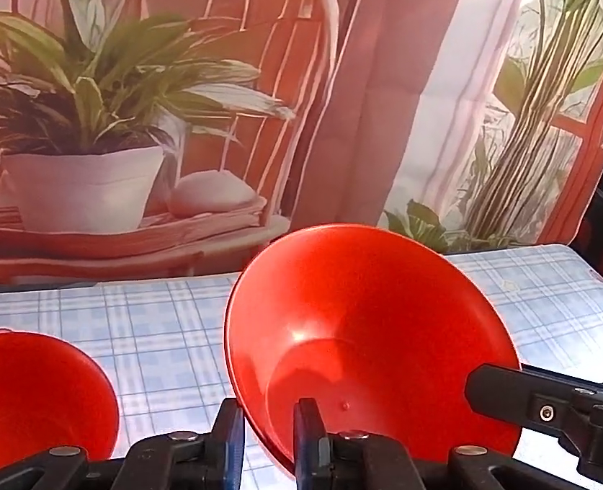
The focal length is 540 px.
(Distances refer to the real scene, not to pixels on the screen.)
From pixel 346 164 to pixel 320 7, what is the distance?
0.191 meters

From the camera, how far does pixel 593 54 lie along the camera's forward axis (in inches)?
23.88

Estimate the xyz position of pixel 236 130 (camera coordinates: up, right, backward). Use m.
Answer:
(0.109, -0.061, -0.503)

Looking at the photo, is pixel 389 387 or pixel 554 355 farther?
pixel 554 355

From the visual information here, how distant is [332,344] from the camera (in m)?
0.199

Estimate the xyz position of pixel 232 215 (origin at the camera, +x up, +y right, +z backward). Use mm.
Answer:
(32, -73, -566)

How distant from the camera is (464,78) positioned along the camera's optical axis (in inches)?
22.22

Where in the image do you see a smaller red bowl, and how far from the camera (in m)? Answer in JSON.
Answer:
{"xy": [13, 407], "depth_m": 0.283}

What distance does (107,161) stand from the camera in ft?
1.508

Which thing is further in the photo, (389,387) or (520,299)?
(520,299)

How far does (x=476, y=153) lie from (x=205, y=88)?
0.359 metres

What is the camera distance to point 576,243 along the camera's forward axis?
0.980m

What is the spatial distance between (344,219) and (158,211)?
232 mm

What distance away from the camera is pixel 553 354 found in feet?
1.493

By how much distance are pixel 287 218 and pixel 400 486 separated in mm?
534

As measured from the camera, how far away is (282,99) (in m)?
0.500

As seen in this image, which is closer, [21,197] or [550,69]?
[21,197]

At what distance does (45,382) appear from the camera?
289mm

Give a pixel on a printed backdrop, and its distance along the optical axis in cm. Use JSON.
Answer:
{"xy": [101, 48], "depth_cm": 39.7}
